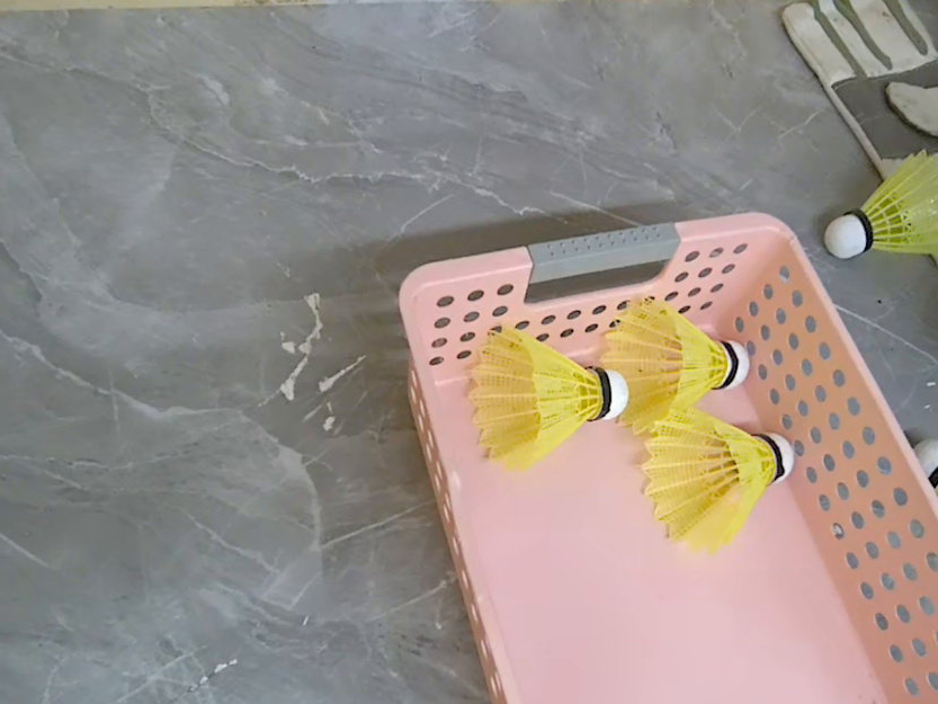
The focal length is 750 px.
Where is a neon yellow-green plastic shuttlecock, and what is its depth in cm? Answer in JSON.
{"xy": [713, 463], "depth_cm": 37.8}
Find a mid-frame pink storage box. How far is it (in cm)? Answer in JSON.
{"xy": [690, 684], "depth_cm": 36.0}
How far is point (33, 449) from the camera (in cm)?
34.3
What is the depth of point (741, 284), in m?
0.421
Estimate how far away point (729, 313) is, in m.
0.437
